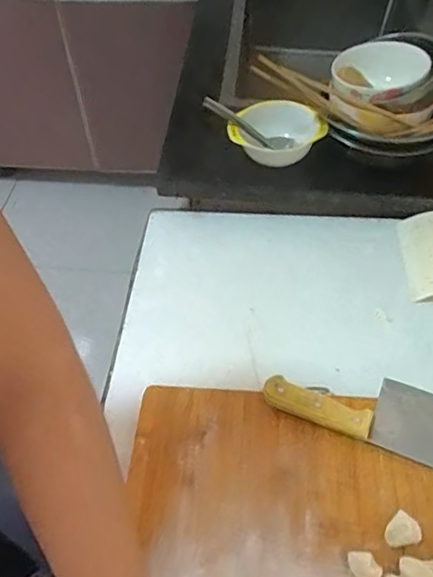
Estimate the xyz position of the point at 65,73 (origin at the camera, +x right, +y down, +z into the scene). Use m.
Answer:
(-0.463, -0.661, 1.609)

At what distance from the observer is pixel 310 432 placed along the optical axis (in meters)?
0.536

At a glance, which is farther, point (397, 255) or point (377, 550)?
point (397, 255)

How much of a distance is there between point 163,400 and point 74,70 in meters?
1.340

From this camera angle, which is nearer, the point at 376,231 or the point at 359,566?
the point at 359,566

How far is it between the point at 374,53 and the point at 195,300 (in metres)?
0.435

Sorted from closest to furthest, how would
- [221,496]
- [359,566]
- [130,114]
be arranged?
[359,566]
[221,496]
[130,114]

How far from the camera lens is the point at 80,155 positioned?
1.784m

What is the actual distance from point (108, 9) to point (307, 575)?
57.33 inches

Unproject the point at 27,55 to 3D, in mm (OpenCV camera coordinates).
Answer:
(-589, -725, 1634)

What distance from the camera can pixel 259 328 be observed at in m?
0.669

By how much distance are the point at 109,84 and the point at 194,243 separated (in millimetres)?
1017

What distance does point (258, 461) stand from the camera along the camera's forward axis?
20.51 inches

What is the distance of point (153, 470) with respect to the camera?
52.8 cm

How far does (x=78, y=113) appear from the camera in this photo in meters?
1.691

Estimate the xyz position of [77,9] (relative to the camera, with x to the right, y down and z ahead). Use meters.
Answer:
(-0.399, -0.803, 1.503)

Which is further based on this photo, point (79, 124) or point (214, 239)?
point (79, 124)

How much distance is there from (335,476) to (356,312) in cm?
23.0

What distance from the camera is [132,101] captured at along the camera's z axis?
1.557 m

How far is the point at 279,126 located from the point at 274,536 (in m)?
0.556

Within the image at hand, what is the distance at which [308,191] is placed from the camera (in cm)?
73.8

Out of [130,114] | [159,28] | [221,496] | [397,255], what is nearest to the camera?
[221,496]

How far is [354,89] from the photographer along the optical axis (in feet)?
2.275
